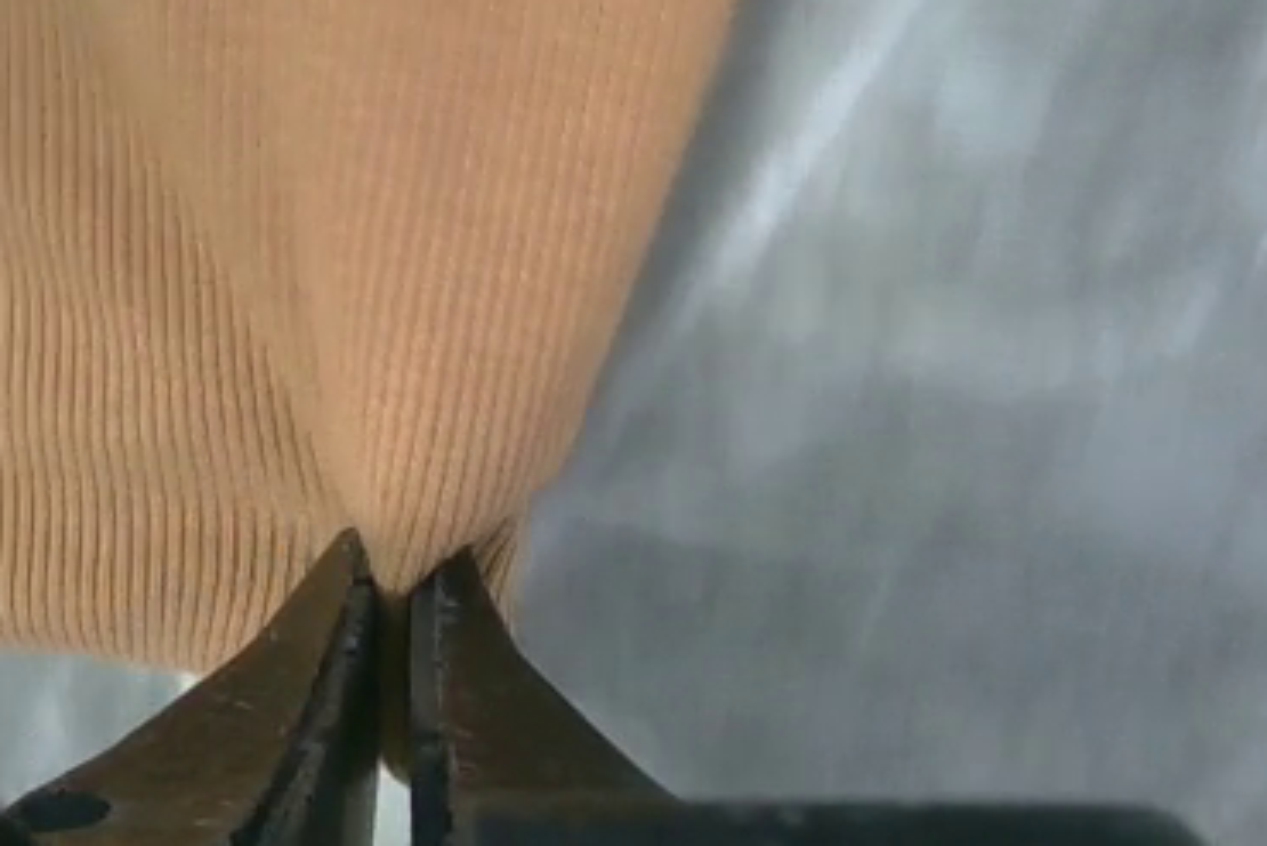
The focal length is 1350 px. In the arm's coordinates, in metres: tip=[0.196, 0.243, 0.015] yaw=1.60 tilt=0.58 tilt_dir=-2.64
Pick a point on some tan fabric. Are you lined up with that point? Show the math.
Tan fabric: pixel (22, 97)
Where the gripper would land: (406, 559)
Offset right in the image ≈ -0.041 m
Offset up in the image ≈ 0.050 m
Image right, in the arm's axes = (cos(yaw), sin(yaw)) = (cos(1.60), sin(1.60)) = (-0.029, 1.000)
Image up, in the arm's axes = (-sin(yaw), cos(yaw)) = (-1.000, -0.029)
Move = offset right · image right + offset up · image up = -0.041 · (-0.029, 1.000) + 0.050 · (-1.000, -0.029) = (-0.049, -0.042) m
Goal = tip + move = (0.196, 0.243) + (-0.049, -0.042) = (0.147, 0.201) m
Distance to move = √((-0.049)² + (-0.042)²) = 0.065 m
Lined up (within 0.02 m)? 0.065 ≥ 0.02, so no
